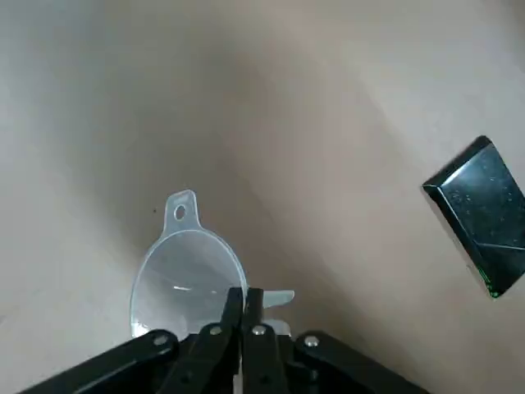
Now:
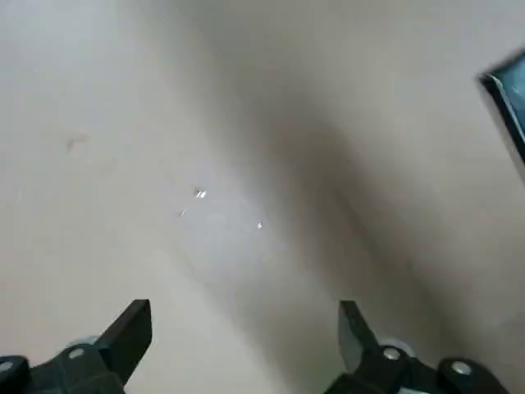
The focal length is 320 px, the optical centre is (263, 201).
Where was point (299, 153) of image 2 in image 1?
[269, 268]
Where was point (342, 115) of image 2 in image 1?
[313, 226]
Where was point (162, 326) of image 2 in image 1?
out of view
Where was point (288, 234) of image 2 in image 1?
hidden
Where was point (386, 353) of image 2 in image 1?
on the gripper
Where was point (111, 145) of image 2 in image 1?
[25, 269]
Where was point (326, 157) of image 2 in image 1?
[298, 271]
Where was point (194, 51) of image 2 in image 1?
[150, 157]
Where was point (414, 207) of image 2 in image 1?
[391, 319]
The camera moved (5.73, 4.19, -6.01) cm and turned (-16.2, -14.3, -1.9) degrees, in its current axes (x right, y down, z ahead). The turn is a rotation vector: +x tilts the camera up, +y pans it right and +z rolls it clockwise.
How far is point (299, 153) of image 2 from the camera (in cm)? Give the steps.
Match in image 1: (269, 268)
Lens distortion: small
With the camera's turn undone = (269, 268) rotated by (16.2, 14.3, 1.9) degrees = (350, 178)
Disparity in x = 350 - 299 = 51 px
Pixels from centre = 350 - 263 = 87 px
Depth = (focal length × move right - pixels from centre × move ahead) / disparity = (320 × 5.73 - 87 × (-6.01)) / 51 = (1833.6 - (-522.87)) / 51 = 2356.47 / 51 = 46.2 cm
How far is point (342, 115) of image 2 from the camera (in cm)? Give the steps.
Match in image 1: (313, 226)
Lens distortion: small
With the camera's turn undone = (313, 226) rotated by (16.2, 14.3, 1.9) degrees = (403, 136)
Disparity in x = 403 - 342 = 61 px
Pixels from centre = 403 - 263 = 140 px
Depth = (focal length × move right - pixels from centre × move ahead) / disparity = (320 × 5.73 - 140 × (-6.01)) / 61 = (1833.6 - (-841.4)) / 61 = 2675 / 61 = 43.9 cm
